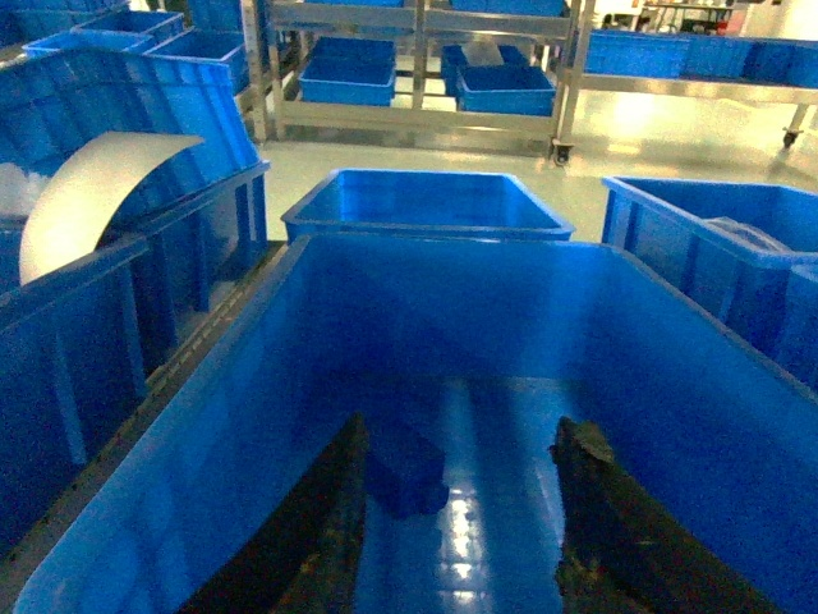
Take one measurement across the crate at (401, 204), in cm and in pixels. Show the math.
True size ≈ 31.9 cm
Opposite edges: (295, 205), (543, 204)
Apparent size = √((543 - 295)² + (205 - 204)²) = 248 px
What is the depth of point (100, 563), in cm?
15.8
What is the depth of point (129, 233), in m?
0.475
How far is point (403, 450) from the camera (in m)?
0.421
